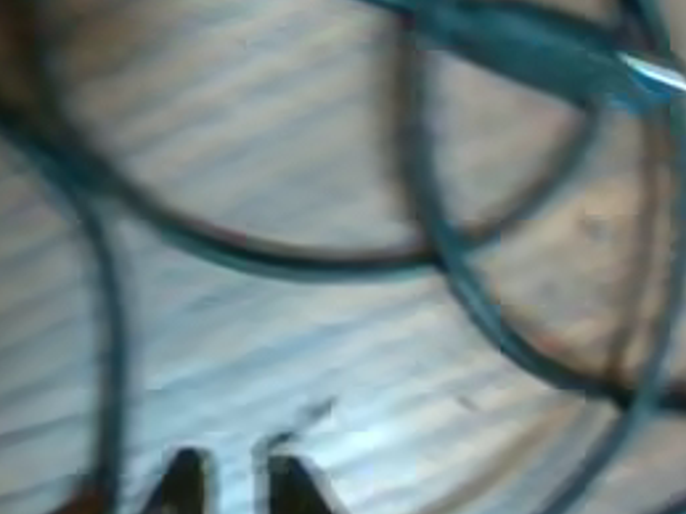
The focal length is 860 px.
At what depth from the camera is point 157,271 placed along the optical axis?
14.4 cm

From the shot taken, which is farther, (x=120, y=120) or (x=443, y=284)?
(x=443, y=284)

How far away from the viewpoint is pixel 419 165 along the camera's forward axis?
152mm

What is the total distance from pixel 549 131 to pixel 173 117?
0.220ft

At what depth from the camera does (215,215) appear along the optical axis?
0.470 feet

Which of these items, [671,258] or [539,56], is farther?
[671,258]

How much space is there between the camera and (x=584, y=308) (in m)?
0.175

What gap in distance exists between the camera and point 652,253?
0.175 m

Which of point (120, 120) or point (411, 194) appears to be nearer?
point (120, 120)

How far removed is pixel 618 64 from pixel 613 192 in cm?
3.3

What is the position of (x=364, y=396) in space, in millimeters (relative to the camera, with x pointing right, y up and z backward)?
(3, -26, -167)

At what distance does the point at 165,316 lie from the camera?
14.8 cm

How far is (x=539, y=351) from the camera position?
17.5cm

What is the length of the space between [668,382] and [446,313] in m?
0.056

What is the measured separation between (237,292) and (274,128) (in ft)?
0.098

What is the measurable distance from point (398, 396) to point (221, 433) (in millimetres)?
35

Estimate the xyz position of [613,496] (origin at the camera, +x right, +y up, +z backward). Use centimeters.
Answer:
(5.8, -5.1, -19.8)

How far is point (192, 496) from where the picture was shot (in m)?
0.081

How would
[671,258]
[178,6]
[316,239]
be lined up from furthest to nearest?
[671,258] > [316,239] > [178,6]

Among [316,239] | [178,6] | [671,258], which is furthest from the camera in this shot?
[671,258]

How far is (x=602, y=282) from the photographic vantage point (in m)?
0.174

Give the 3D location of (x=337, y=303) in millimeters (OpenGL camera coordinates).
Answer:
(-1, -8, -157)

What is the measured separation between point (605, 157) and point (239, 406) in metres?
0.081
